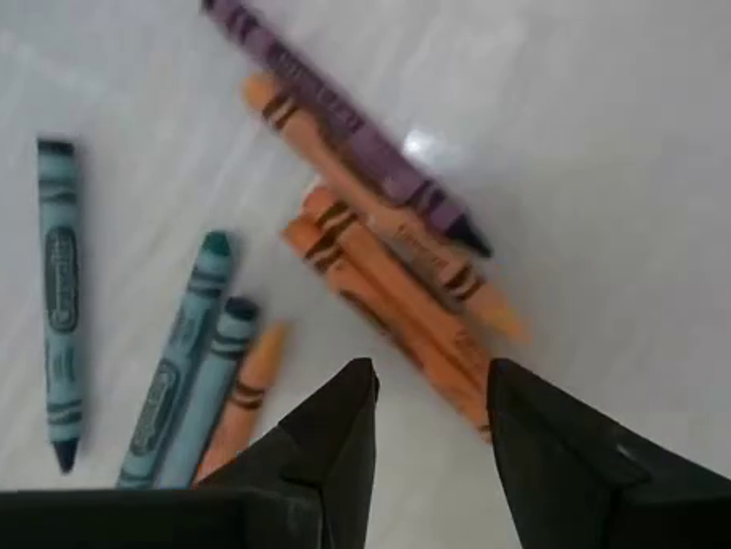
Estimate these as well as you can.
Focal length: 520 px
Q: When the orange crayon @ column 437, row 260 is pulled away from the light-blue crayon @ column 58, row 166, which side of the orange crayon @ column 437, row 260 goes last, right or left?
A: left
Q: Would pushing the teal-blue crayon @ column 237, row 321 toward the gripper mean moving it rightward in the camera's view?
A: yes
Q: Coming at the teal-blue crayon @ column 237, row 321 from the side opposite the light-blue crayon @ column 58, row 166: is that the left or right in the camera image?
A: right
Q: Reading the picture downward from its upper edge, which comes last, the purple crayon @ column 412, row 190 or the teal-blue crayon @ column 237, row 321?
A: the teal-blue crayon
